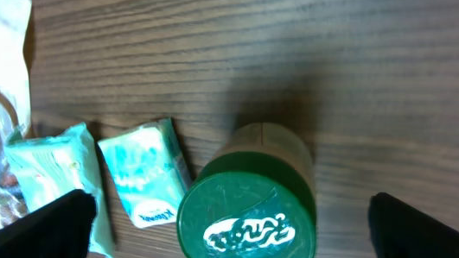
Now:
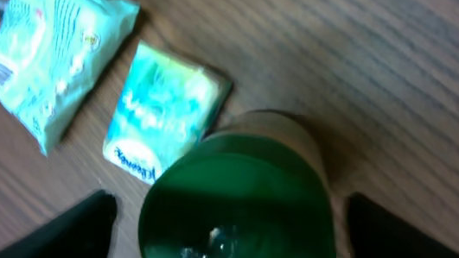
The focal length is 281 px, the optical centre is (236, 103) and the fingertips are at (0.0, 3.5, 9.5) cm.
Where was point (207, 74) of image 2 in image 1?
[146, 127]
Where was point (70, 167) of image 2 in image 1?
[136, 255]
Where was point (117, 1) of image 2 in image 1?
[69, 131]
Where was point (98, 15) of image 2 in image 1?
[64, 147]
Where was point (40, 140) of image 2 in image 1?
[99, 251]
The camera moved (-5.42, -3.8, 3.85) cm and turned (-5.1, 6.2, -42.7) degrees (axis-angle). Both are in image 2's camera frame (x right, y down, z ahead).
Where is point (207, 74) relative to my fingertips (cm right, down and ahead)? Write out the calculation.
Same point in image 1: (146, 127)
Lens distortion: small
Without the rotation = (146, 127) rotated by (5.1, -6.2, 42.7) degrees = (130, 23)
Disparity in x = 130 - 207 = -77 px
Pixels from centre = 130 - 236 = -106 px
Depth = (focal length * move right - pixels from centre * move ahead) / disparity = (281 * (-5.42) - (-106) * 3.85) / (-77) = (-1523.02 - (-408.1)) / (-77) = -1114.92 / (-77) = 14.5 cm
Right of the camera = (x - centre x) * depth / focal length = (207 - 236) * 14.5 / 281 = -1.5 cm
Down from the camera = (y - centre y) * depth / focal length = (74 - 103) * 14.5 / 281 = -1.5 cm
Offset = (right, down, depth) - fingertips = (-1.5, -1.5, 14.5) - (0.0, 3.5, 9.5) = (-1.5, -5.0, 5.0) cm
Is that point where the fingertips would close? no
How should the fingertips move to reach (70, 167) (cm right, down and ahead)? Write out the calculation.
Same point in image 1: (136, 255)
Lens distortion: small
Without the rotation = (136, 255) rotated by (5.1, -6.2, 42.7) degrees = (34, 114)
Disparity in y = 114 - 167 = -53 px
Pixels from centre = 114 - 103 = 11 px
Depth = (focal length * move down - pixels from centre * move ahead) / disparity = (281 * (-3.8) - 11 * 3.85) / (-53) = (-1067.8 - 42.35) / (-53) = -1110.15 / (-53) = 20.9 cm
Right of the camera: about -12.5 cm
Down from the camera: about 4.9 cm
Offset = (right, down, depth) - fingertips = (-12.5, 4.9, 20.9) - (0.0, 3.5, 9.5) = (-12.5, 1.4, 11.4) cm
Is that point where the fingertips would close? no
